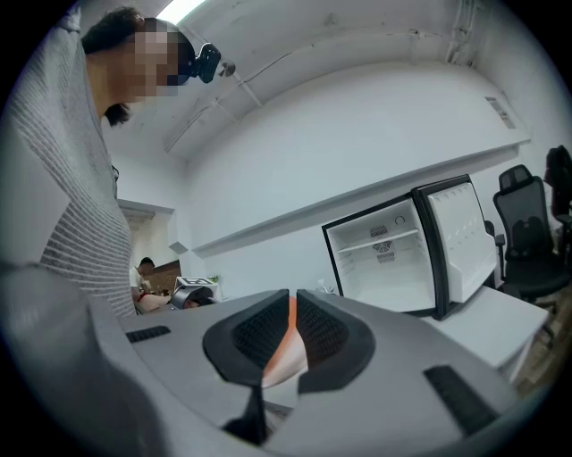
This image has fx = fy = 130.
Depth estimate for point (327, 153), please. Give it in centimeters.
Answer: 109.8 cm
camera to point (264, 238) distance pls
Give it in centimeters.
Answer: 136.2 cm
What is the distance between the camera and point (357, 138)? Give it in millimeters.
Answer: 1003 mm
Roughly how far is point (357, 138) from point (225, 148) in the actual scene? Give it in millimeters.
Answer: 1619 mm
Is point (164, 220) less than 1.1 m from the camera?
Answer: no
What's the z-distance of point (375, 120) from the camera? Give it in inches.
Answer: 37.2 in
